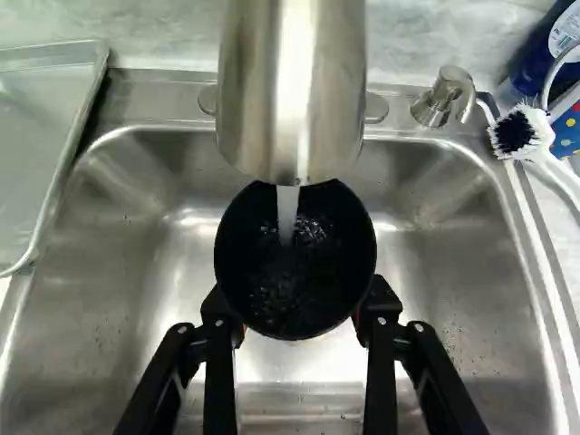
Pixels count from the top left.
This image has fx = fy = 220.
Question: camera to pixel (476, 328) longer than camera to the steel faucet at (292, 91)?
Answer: yes

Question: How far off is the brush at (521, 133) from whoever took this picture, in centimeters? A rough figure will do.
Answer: Somewhere near 26 cm.

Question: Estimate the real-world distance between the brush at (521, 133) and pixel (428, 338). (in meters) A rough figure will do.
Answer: ~0.31 m

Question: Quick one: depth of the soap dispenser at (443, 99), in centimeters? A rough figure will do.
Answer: The soap dispenser at (443, 99) sits about 28 cm away.

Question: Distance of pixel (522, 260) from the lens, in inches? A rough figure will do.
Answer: Approximately 10 in.

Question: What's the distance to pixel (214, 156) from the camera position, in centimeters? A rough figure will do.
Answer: I'd say 33 cm.

